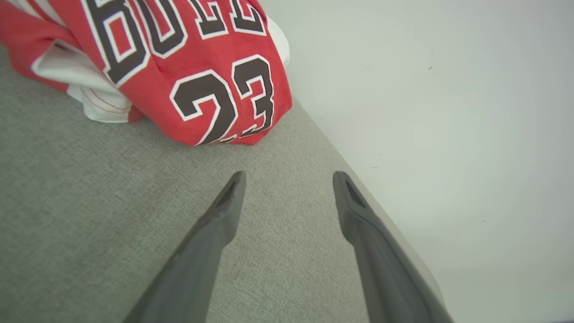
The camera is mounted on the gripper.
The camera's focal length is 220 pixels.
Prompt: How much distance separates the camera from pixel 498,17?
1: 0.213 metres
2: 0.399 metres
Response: 2

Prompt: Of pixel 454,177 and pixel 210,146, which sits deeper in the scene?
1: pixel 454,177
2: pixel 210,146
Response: 1

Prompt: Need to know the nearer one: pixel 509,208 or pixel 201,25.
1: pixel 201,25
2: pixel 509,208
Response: 1

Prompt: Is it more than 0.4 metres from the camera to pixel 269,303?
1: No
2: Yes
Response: 1

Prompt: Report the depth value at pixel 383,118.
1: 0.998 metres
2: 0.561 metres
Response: 2

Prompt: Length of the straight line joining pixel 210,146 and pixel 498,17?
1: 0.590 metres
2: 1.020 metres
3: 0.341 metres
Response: 1

